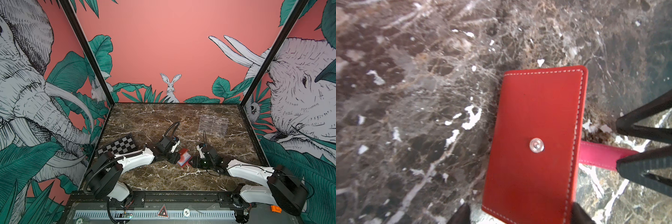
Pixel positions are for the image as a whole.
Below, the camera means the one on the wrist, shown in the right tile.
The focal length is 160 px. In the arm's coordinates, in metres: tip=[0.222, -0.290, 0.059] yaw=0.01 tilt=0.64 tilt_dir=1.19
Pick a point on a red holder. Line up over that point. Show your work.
Red holder: at (531, 112)
Going straight down, the gripper lands at: (512, 205)
Offset right in the picture ~ 0.014 m
Offset up in the picture ~ 0.059 m
Picture right, in the arm's axes = (cos(yaw), sin(yaw)) = (cos(0.01), sin(0.01)) = (1.000, 0.010)
Picture up, in the arm's axes = (-sin(yaw), cos(yaw)) = (-0.010, 1.000)
Move = offset right * picture right + offset up * picture up = 0.014 * (1.000, 0.010) + 0.059 * (-0.010, 1.000) = (0.013, 0.059) m
Goal = tip + move = (0.222, -0.290) + (0.013, 0.059) = (0.235, -0.231) m
Length of the move = sqrt(0.013**2 + 0.059**2) = 0.060 m
Lined up before moving (within 0.02 m)? 0.060 >= 0.02, so no
